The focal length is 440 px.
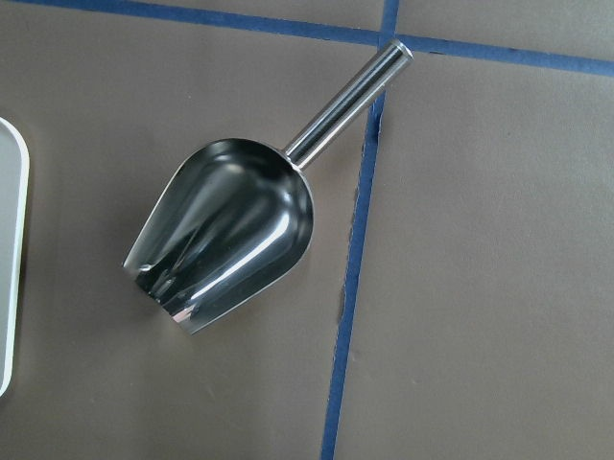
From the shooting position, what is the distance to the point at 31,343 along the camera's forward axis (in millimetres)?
334

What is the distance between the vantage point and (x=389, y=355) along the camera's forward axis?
1.084 ft

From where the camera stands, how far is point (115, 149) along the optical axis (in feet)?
1.05

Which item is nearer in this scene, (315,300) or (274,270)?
(274,270)

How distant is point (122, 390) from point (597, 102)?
1.338 ft

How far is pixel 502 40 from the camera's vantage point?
31.0cm

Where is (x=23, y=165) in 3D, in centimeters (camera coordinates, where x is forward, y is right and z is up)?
(31.7, -20.4, 4.5)

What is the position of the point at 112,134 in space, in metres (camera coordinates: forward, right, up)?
(0.321, -0.141, 0.068)

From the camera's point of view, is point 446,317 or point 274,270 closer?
point 274,270

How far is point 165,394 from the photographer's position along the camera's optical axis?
1.103ft

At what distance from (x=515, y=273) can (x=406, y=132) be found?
0.13m

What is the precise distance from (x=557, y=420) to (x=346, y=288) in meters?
0.19

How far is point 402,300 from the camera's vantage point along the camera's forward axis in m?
0.33

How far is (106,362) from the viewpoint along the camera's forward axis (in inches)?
13.19

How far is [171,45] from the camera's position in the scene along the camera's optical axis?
0.32 metres

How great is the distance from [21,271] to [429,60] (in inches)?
13.22

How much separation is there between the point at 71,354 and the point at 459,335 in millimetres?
292

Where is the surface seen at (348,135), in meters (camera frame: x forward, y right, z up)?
(0.318, 0.030, 0.067)

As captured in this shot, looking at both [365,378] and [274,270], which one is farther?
[365,378]

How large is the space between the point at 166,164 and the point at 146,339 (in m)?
0.13

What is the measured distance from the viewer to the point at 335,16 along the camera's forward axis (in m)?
0.31
